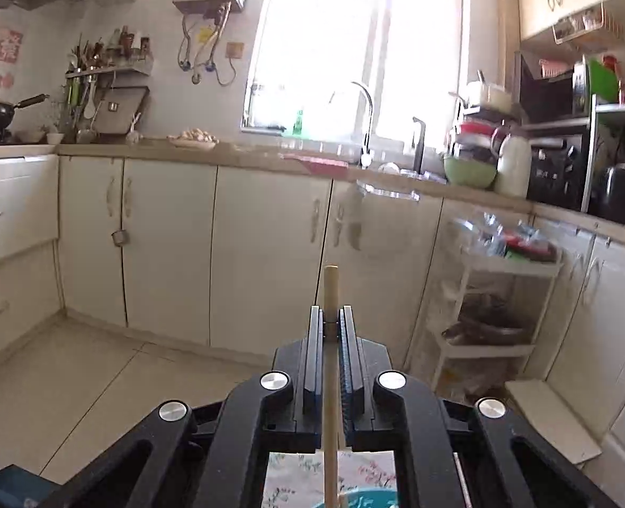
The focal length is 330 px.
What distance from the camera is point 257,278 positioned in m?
1.087

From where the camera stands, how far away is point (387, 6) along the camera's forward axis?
132.8cm

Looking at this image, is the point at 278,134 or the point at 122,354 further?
the point at 278,134

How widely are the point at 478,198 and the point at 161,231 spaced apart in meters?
1.092

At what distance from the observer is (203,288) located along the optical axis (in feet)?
3.629

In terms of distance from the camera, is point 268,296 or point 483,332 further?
point 268,296

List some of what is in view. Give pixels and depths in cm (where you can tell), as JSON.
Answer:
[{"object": "white trolley", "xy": [492, 309], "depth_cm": 94.0}, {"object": "bright window", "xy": [359, 33]}]

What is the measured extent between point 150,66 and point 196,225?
1041 mm

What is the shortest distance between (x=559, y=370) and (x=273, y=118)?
159.3 centimetres

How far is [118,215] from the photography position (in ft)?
3.385

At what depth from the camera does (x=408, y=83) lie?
144.9cm

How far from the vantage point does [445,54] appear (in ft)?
4.575

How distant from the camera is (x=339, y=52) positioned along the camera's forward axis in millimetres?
1407

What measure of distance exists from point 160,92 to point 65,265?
972mm

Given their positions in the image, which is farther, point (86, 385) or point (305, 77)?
point (305, 77)

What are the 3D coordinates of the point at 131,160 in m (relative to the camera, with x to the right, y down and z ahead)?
(-0.640, -0.316, 0.985)

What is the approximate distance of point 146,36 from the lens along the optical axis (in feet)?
4.243

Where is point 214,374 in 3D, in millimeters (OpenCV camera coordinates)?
(-366, 452, 1123)
